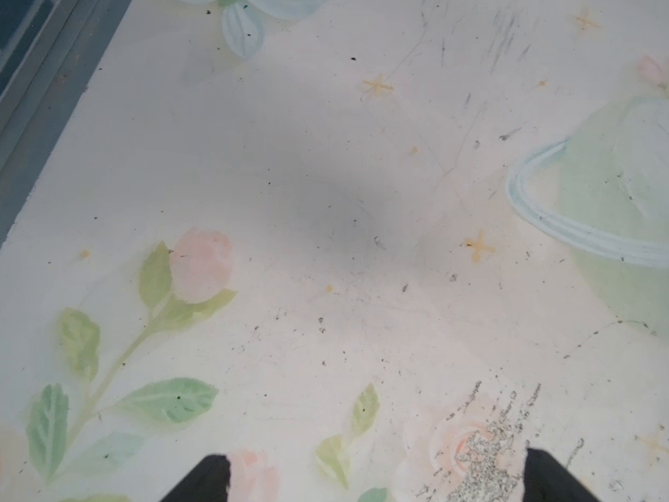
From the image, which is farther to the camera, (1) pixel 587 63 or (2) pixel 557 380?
(1) pixel 587 63

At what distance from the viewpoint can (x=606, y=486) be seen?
0.228 meters

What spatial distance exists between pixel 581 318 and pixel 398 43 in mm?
243

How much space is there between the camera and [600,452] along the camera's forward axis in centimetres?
23.1

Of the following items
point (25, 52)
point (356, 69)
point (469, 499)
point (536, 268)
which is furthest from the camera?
point (25, 52)

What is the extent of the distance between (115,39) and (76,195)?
11.0cm

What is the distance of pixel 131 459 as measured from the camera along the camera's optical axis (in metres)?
0.226

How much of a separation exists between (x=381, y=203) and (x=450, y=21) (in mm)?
160

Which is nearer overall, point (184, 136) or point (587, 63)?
point (184, 136)

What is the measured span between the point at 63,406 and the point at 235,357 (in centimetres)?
10.0

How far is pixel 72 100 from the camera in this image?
271mm

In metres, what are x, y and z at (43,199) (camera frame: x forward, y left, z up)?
(0.253, 0.184, 0.031)

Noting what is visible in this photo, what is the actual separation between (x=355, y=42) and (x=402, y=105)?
6.0cm

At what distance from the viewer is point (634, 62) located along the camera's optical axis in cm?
29.0

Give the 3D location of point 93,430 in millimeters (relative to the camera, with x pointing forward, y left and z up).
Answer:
(228, 140, -99)

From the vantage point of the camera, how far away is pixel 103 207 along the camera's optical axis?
25.3 cm

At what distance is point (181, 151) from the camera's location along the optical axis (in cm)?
26.1

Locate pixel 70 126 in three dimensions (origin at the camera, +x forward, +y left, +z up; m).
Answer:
(0.263, 0.175, 0.078)

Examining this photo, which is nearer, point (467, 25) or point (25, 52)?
point (467, 25)

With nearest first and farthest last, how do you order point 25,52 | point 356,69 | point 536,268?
point 536,268 < point 356,69 < point 25,52

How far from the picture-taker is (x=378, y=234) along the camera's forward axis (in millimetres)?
253

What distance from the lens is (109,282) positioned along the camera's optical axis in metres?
0.244

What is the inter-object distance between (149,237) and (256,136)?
0.095m
